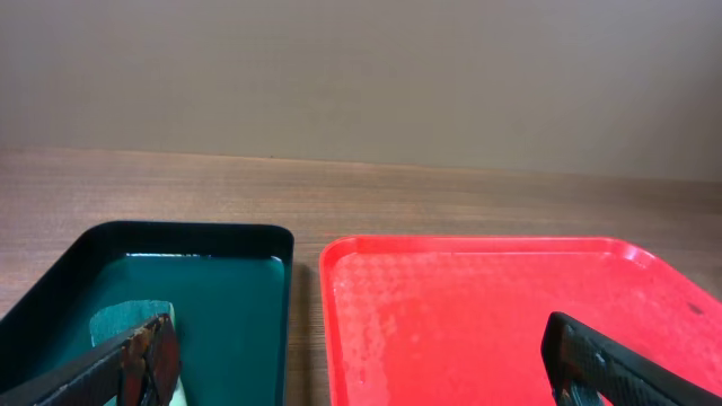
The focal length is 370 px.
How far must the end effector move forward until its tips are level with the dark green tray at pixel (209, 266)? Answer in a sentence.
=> Depth-wise, along the approach, the dark green tray at pixel (209, 266) lies in front of the fingers by 21.7 cm.
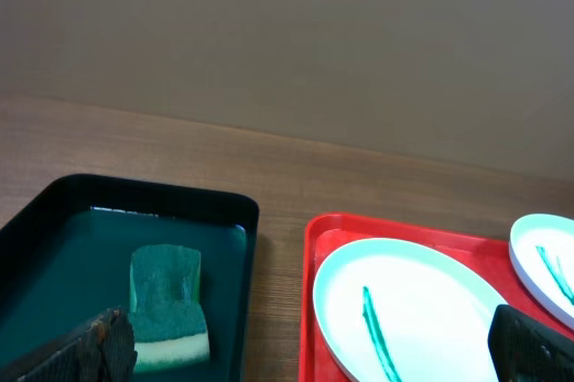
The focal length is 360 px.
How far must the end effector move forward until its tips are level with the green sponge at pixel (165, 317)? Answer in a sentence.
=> Depth-wise, along the approach, the green sponge at pixel (165, 317) lies in front of the fingers by 10.5 cm.
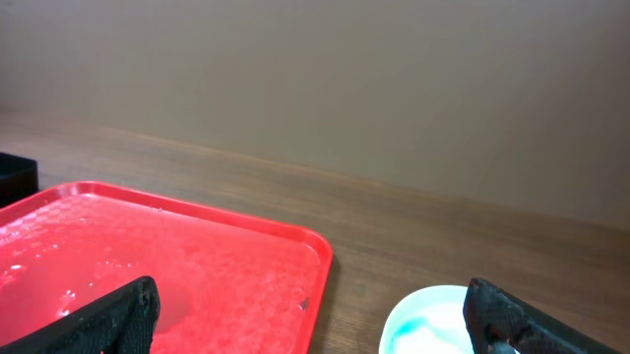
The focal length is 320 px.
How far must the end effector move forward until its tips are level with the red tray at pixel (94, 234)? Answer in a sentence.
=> Depth-wise, along the approach, the red tray at pixel (94, 234) lies in front of the fingers by 24.9 cm.
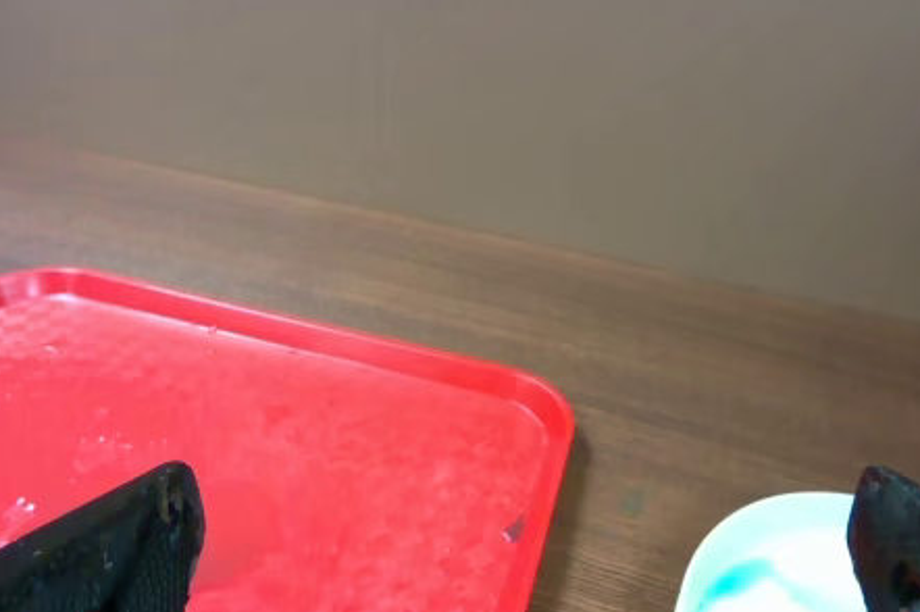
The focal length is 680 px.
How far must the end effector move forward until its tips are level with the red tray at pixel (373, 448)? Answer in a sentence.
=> Depth-wise, along the approach, the red tray at pixel (373, 448) lies in front of the fingers by 21.7 cm.
